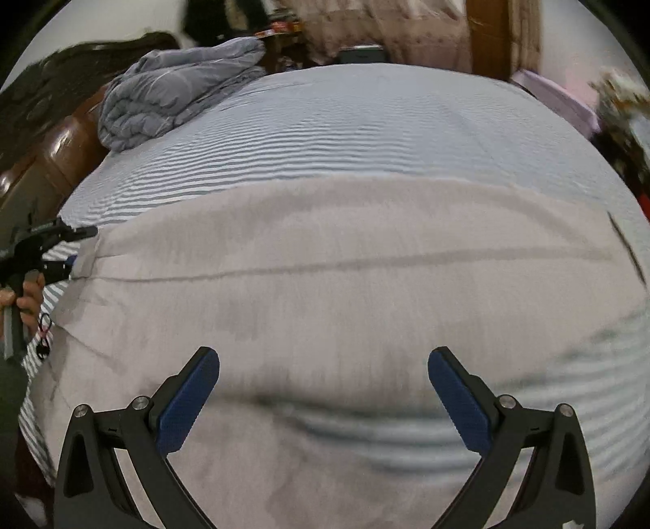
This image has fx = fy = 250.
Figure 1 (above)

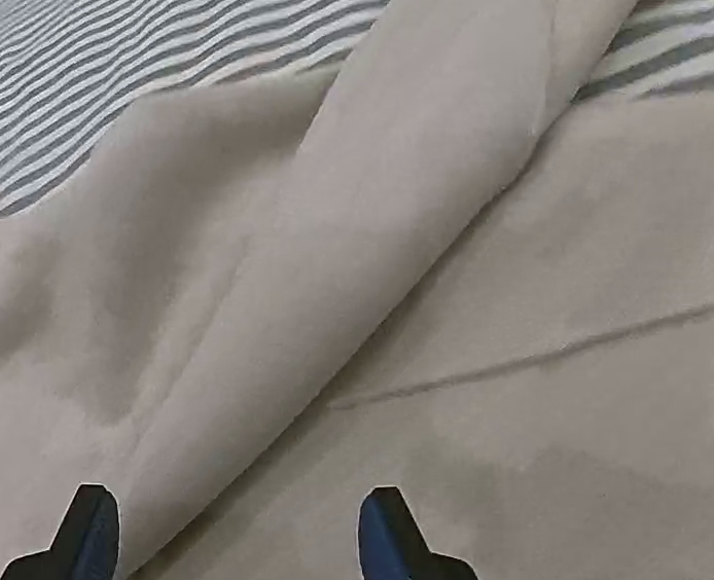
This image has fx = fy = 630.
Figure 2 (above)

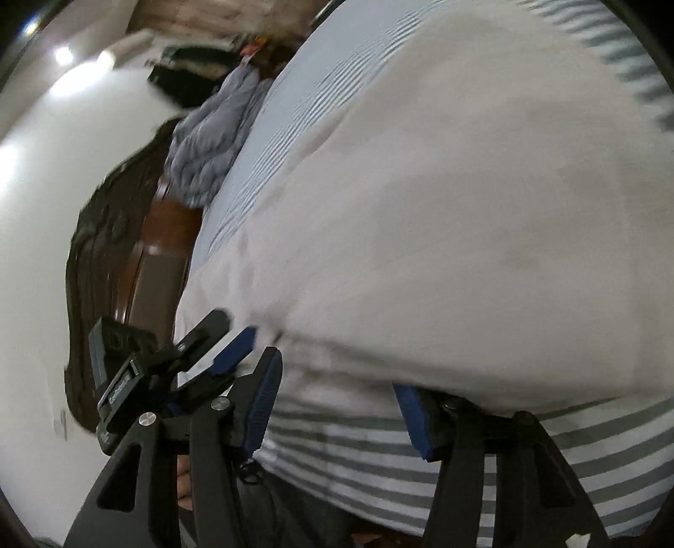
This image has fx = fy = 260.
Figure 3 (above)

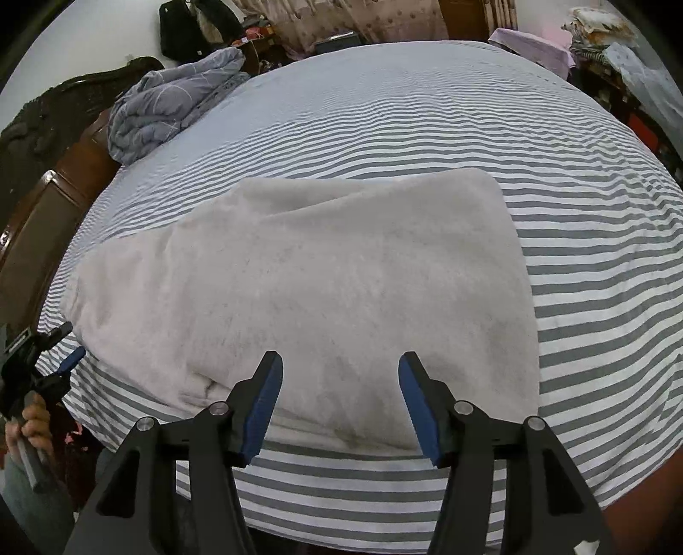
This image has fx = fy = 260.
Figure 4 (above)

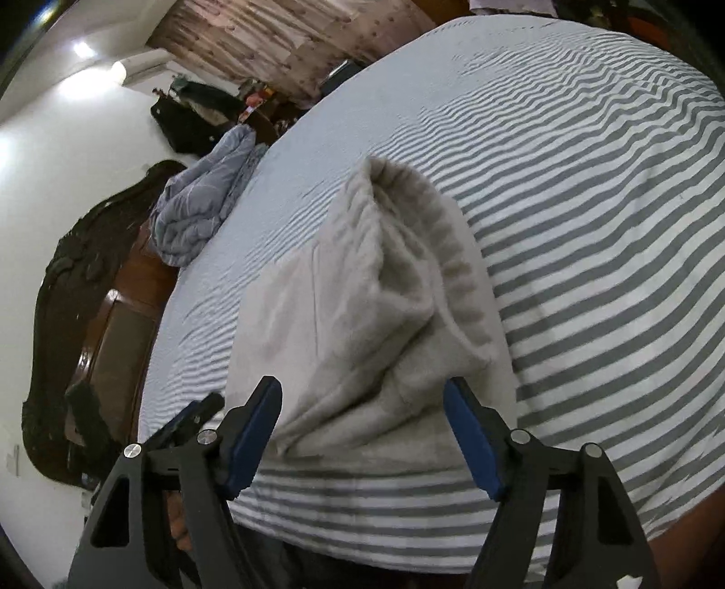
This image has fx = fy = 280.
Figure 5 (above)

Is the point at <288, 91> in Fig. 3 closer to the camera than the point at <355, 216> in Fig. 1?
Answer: No.
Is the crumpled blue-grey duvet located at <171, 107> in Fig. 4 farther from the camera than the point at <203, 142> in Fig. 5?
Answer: No.
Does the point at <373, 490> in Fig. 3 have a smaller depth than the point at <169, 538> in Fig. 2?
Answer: Yes.
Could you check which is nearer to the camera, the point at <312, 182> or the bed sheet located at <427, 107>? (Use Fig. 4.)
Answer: The point at <312, 182>.
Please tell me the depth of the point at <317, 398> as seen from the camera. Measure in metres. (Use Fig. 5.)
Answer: ~0.152 m.
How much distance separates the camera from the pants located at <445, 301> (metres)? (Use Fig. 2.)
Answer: ~0.214 m.
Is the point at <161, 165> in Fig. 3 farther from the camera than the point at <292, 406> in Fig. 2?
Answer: Yes.
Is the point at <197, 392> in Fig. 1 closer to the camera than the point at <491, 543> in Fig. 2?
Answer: Yes.
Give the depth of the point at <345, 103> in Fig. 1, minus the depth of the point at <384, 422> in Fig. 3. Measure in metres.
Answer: 0.313 m.
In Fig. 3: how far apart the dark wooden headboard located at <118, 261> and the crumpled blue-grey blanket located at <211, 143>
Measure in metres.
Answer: ~0.774 m.
